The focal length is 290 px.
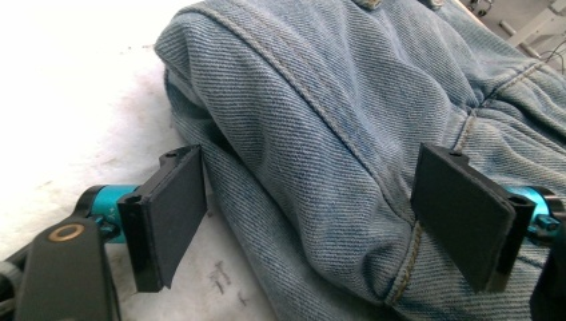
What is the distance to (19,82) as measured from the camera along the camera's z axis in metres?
0.10

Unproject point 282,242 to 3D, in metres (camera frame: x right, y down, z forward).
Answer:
(0.000, 0.026, 0.092)

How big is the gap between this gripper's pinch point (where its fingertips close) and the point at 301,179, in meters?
0.03

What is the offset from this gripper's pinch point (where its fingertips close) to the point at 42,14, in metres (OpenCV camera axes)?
(-0.105, -0.065, 0.000)

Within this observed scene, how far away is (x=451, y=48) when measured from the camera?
0.425 ft

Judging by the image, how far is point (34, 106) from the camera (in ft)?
0.31

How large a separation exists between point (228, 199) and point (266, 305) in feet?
0.12

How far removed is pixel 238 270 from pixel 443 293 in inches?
2.37

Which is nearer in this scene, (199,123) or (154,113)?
(199,123)

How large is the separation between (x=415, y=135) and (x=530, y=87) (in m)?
0.08

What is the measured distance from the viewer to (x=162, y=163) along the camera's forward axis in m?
0.08

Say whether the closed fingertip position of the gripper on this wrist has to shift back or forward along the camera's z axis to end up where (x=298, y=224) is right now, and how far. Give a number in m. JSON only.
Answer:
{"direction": "back", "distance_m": 0.023}

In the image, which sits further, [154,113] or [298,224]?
[154,113]

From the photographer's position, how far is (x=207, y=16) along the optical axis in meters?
0.07

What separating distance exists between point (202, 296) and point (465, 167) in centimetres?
8.2

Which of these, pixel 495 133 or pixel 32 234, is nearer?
pixel 32 234

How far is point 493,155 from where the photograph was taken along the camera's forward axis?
0.339ft

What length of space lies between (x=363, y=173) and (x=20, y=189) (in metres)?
0.10

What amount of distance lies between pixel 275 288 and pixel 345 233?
0.090 ft

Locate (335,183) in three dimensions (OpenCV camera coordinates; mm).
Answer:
(15, 7, 85)

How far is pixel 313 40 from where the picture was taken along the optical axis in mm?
82

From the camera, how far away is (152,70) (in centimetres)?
12.1

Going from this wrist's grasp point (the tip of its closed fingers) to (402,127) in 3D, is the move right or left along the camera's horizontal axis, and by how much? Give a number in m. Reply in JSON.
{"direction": "right", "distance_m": 0.030}

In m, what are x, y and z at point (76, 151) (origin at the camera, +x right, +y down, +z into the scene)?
(-0.067, -0.003, 0.094)

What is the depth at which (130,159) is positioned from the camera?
99 millimetres
